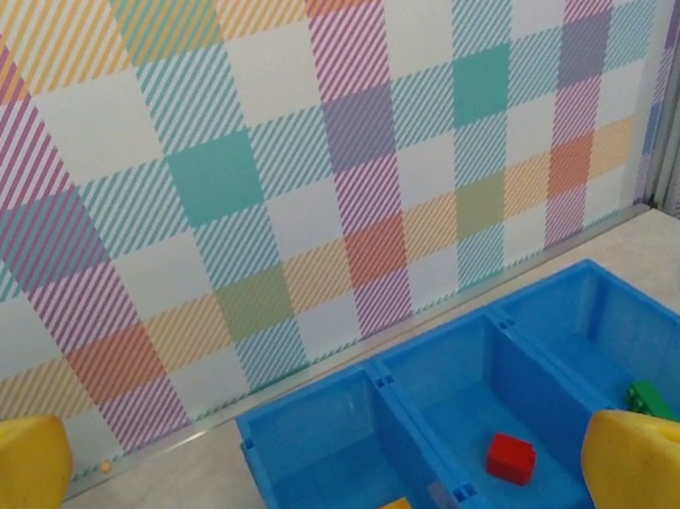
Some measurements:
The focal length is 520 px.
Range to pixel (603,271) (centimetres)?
Along the camera's viewing axis, pixel (603,271) is 62 centimetres out.
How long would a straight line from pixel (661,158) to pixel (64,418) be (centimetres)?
Going straight from pixel (661,158) to pixel (64,418) covers 98 centimetres.
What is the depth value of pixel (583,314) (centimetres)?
In this image, the depth of pixel (583,314) is roughly 67 centimetres.
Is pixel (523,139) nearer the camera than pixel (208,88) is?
no
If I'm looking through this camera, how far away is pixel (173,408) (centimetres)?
From where the picture was taken, pixel (173,408) is about 65 centimetres away.
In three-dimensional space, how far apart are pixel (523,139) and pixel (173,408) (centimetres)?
The direct distance between pixel (523,139) and pixel (173,408) works out to 60 centimetres.
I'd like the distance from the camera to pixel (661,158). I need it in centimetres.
In this image, the depth of pixel (661,158) is roughly 89 centimetres.
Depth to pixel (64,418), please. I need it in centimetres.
The distance between the lens and pixel (64,418) is 58 centimetres.
